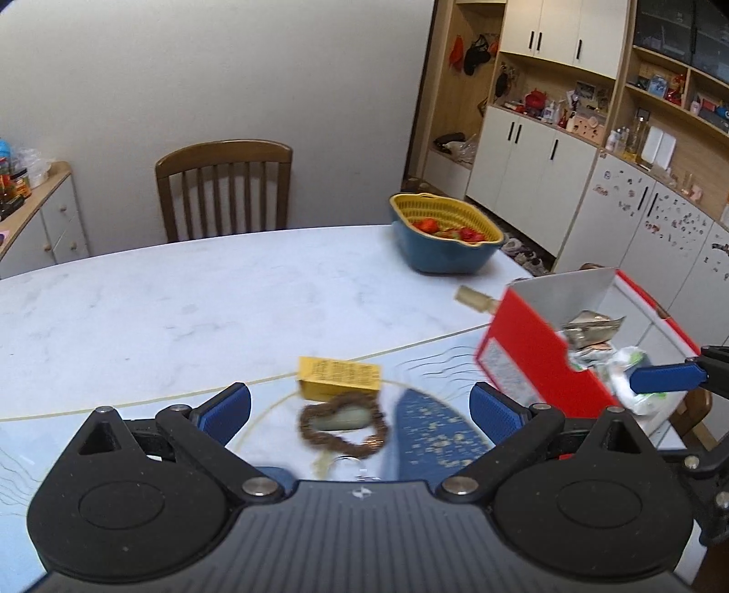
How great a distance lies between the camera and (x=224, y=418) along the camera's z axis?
0.110 m

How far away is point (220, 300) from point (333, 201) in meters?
1.005

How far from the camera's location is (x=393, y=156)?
1.315 m

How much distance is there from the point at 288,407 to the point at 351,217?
1.198 meters

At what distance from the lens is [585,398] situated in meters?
0.244

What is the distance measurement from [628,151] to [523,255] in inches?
42.29

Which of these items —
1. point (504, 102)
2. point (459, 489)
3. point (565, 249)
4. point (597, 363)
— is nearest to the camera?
point (459, 489)

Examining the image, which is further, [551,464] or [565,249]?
[565,249]

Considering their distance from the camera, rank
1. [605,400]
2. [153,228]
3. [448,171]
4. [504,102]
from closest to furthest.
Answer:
[605,400] < [153,228] < [504,102] < [448,171]

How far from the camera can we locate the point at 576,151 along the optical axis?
1.644 meters

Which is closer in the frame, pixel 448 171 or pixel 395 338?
pixel 395 338

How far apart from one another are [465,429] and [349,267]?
29.2 centimetres

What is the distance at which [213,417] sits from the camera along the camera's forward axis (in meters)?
0.102

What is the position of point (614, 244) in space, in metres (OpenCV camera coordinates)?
(1.478, -0.348, 1.564)

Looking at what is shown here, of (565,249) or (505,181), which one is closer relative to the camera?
(565,249)

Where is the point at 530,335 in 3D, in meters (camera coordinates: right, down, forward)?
(0.165, 0.030, 0.304)

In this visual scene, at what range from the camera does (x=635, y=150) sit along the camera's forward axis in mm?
1442

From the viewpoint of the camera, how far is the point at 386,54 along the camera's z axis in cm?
101.1

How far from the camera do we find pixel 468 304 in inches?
18.70

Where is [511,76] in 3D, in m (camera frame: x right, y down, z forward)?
(1.173, -1.773, 2.041)

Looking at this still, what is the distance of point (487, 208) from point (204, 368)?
8.817 ft

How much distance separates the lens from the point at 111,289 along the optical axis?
394 millimetres

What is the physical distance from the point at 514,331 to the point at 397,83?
117.0 centimetres
